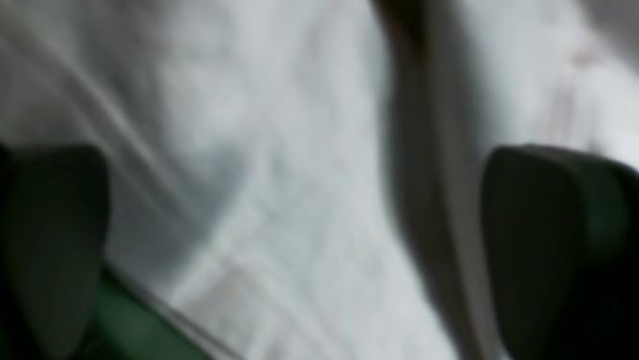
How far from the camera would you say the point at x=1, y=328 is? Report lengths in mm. 65 mm
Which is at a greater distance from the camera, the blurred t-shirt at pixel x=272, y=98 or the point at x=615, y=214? the blurred t-shirt at pixel x=272, y=98
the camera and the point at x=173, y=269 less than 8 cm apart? no
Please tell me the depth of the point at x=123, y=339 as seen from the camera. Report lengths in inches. 6.0 in
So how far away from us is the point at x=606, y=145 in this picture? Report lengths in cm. 29.0 cm
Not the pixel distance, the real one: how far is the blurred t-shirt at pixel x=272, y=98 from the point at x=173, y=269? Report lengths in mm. 55 mm
